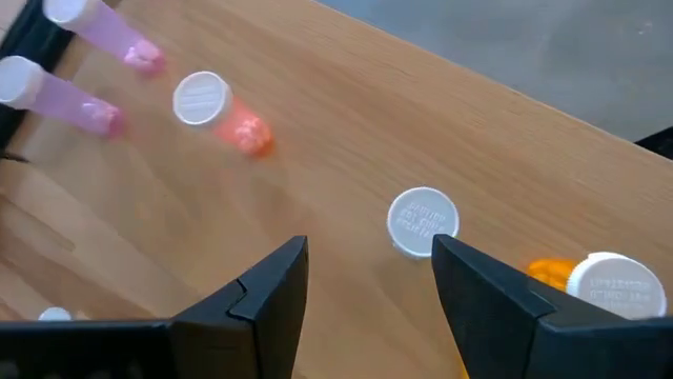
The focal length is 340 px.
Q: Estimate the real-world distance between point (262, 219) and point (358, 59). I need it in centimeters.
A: 11.3 cm.
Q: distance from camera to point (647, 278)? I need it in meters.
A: 0.112 m.
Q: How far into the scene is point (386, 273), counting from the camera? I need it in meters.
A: 0.185 m.
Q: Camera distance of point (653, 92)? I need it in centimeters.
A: 101.6 cm.
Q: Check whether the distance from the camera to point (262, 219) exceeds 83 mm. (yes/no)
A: Yes.
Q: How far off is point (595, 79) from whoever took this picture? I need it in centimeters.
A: 104.5 cm.
